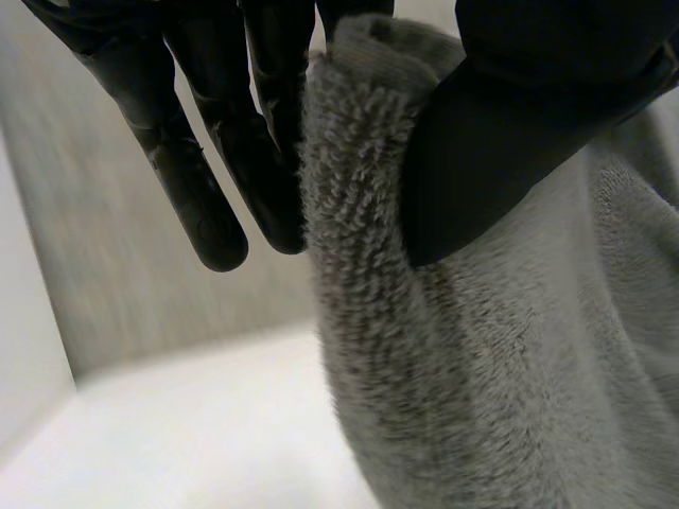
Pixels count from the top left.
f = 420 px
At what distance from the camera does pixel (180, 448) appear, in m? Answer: 0.439 meters
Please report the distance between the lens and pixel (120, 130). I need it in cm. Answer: 67.8 centimeters
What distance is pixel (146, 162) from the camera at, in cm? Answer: 69.3 centimeters
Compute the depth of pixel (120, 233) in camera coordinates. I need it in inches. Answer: 27.5 inches
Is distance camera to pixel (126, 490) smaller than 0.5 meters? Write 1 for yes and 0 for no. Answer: 1
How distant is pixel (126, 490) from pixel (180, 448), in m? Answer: 0.065 meters
